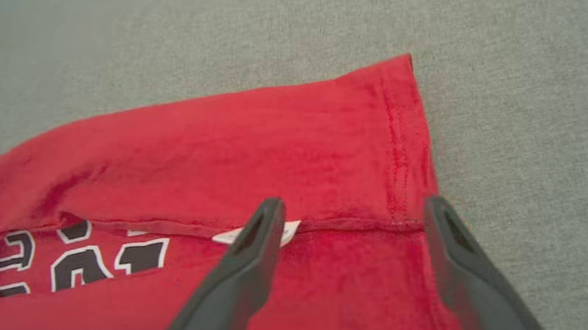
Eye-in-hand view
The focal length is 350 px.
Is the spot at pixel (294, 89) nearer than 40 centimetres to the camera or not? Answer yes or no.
Yes
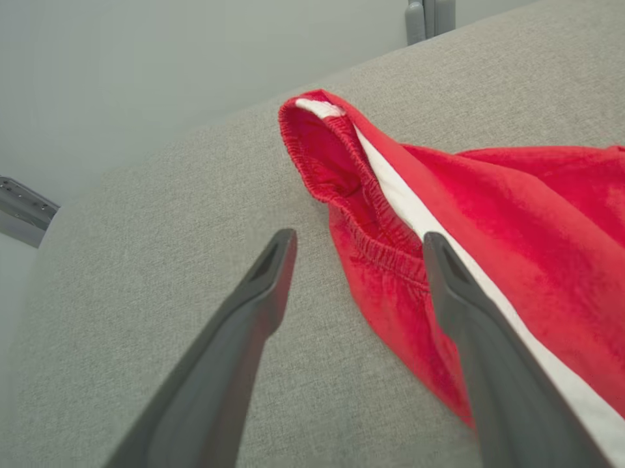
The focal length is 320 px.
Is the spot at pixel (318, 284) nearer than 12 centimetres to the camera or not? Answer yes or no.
No
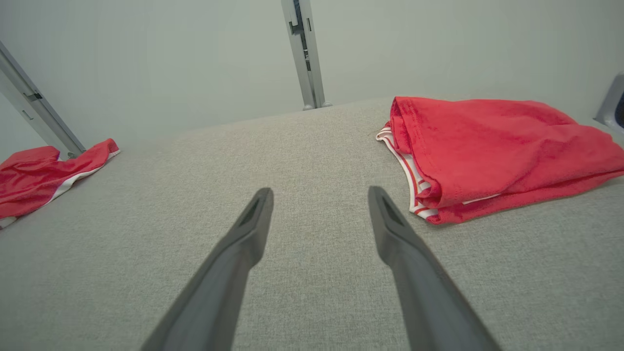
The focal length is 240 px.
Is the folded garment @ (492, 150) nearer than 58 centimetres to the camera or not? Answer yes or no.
Yes
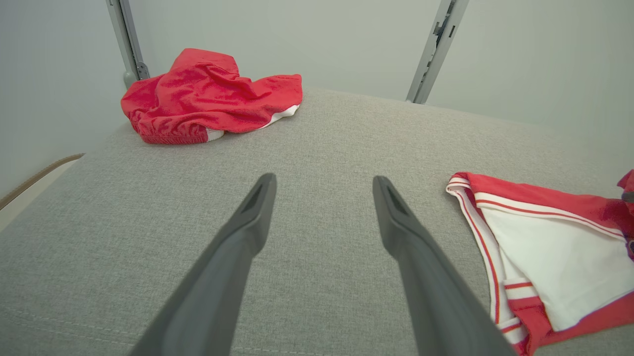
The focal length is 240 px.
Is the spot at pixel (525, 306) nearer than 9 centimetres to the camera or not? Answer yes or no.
No
